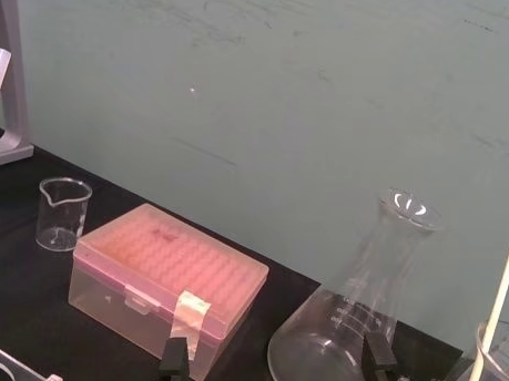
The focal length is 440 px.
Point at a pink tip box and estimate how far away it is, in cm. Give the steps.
Pixel: (143, 260)
Edge pixels: (85, 236), (237, 327)
Apparent span = sqrt((237 - 85)^2 + (327 - 236)^2) = 177 px
Real span ≈ 11.6 cm
Distance from the camera = focal length * real span / apparent span = 440 * 11.6 / 177 = 28.8 cm
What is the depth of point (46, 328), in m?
0.285
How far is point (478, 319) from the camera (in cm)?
66.6
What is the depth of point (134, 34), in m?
0.698
